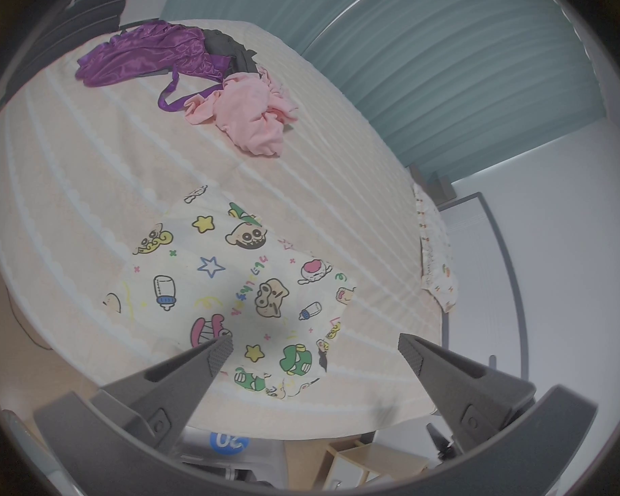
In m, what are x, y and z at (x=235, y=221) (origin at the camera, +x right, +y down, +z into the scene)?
(-0.089, -0.032, 0.201)

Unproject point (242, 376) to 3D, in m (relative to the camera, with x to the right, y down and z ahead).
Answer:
(-0.085, 0.159, 0.180)

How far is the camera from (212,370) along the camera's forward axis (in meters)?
0.071

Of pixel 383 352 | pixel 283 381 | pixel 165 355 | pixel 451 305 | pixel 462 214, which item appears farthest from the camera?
pixel 462 214

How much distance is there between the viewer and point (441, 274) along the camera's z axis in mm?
664

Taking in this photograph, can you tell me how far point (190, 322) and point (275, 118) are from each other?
0.402 metres

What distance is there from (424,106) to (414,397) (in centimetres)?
175.9

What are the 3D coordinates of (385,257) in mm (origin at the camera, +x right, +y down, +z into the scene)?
(231, 30, 511)

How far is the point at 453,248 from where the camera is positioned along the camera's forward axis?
3.282 feet

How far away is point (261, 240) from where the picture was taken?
0.212 m

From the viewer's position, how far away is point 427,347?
6.4cm

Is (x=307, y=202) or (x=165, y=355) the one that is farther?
(x=307, y=202)

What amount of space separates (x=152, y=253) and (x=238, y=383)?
0.602 feet

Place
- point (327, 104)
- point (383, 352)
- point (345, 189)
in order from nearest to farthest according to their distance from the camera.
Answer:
point (383, 352) → point (345, 189) → point (327, 104)

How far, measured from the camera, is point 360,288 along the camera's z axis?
1.302 ft

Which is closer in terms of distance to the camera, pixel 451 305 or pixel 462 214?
pixel 451 305

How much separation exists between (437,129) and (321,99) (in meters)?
1.118

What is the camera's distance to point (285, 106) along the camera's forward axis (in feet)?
1.025

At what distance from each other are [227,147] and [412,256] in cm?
73.9

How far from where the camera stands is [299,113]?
0.466 m

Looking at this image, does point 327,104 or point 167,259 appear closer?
point 167,259

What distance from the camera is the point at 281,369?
184mm

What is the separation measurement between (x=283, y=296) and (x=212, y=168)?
0.234 metres
